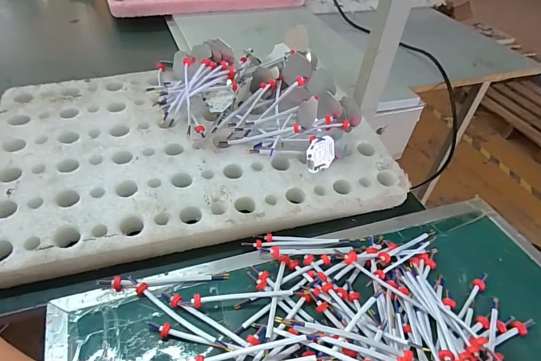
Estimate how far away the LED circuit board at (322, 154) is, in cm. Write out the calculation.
Endpoints: (317, 137), (317, 172)
Physical size ≈ 4.8 cm
Apparent size = 172 - 137 = 35 px
Focal length ≈ 350 px
Distance = focal length · physical size / apparent size = 350 · 4.8 / 35 = 48.0 cm
